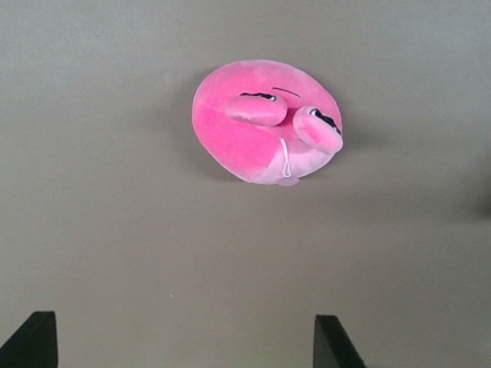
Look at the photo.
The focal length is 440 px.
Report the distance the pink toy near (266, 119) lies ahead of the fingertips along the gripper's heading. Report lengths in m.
0.278 meters
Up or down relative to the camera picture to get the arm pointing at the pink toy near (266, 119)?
Up
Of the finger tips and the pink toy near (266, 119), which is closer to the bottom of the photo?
The finger tips
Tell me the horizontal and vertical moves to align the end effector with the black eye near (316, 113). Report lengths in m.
Right: 0.117 meters, up: 0.103 meters
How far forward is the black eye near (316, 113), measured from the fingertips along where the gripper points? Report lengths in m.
0.301 meters
